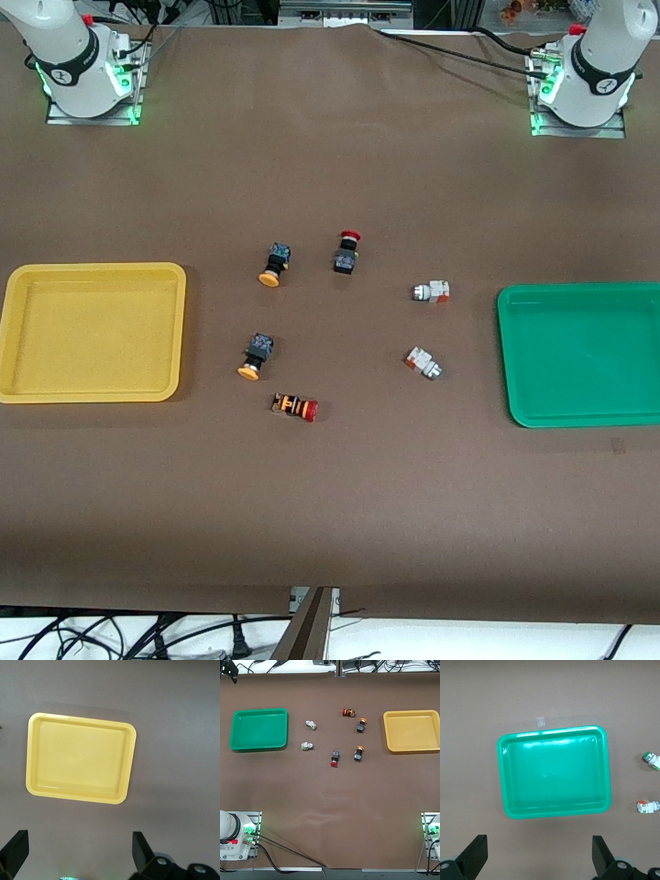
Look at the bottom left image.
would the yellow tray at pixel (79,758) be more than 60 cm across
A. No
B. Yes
A.
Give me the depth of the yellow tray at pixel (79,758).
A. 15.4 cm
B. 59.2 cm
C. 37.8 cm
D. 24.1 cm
B.
